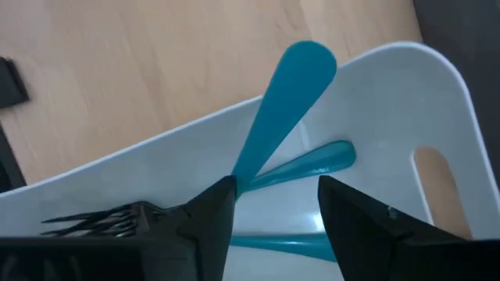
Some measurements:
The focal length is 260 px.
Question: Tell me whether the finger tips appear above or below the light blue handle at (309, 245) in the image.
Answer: above

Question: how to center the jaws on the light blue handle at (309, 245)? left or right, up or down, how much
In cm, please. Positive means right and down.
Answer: (2.4, 5.6)

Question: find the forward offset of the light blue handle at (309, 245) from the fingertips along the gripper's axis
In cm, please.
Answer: 2.5

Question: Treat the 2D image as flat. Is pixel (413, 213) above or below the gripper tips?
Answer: below

